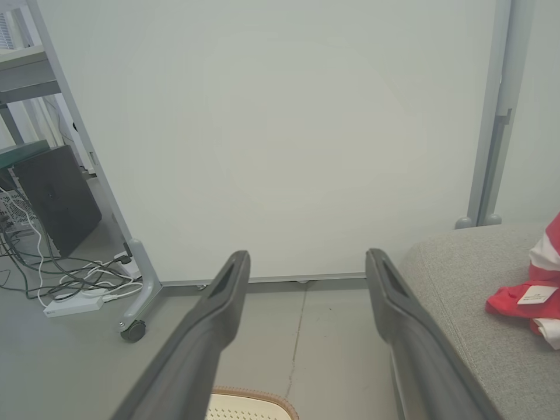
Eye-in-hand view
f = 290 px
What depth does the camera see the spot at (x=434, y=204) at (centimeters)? About 71.1 cm.
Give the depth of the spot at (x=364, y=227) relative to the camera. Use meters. About 0.766 m.
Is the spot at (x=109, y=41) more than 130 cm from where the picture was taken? No.
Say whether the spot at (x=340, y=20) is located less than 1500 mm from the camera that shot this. Yes.
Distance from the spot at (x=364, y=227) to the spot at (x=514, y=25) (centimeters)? About 52.8 cm.
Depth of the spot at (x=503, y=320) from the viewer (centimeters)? About 27.0 cm.
